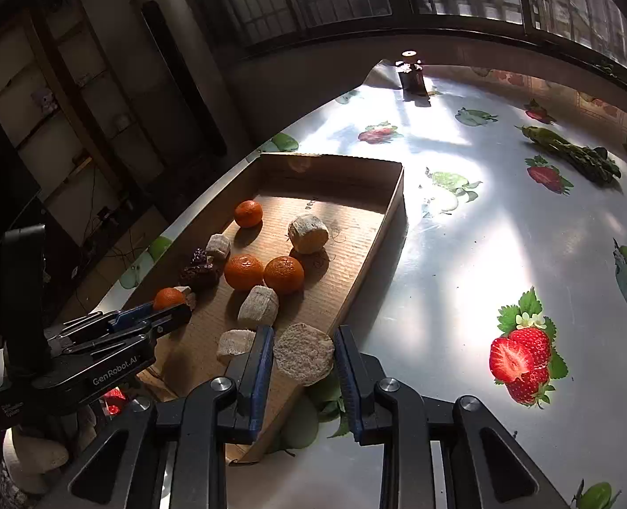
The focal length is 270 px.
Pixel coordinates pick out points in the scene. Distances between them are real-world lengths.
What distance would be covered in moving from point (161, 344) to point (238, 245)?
13.6 cm

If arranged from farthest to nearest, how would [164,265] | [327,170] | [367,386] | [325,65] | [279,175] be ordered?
[325,65], [279,175], [327,170], [164,265], [367,386]

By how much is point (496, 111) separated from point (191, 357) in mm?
615

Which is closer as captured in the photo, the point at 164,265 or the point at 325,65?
the point at 164,265

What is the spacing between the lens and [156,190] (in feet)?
4.67

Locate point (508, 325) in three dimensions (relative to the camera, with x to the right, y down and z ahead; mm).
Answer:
(149, 52, 161)

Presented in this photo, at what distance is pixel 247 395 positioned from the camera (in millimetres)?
71

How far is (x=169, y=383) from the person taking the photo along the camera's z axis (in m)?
0.20

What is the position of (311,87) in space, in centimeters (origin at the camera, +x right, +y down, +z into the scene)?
(-0.4, -100.3, 140.3)

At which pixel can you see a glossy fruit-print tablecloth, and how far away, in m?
(481, 266), 0.200 m

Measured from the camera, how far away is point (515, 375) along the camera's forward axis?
5.38 inches

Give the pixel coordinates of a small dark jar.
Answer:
[411, 72]

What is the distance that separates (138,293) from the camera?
0.799 ft

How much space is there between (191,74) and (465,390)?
1.94 metres

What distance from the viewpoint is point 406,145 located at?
0.35 m

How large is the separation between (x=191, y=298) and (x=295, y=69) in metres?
1.61

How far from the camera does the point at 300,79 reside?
1397 millimetres

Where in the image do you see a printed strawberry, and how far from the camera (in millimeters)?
(523,361), 140 millimeters

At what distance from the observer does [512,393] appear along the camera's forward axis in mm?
129
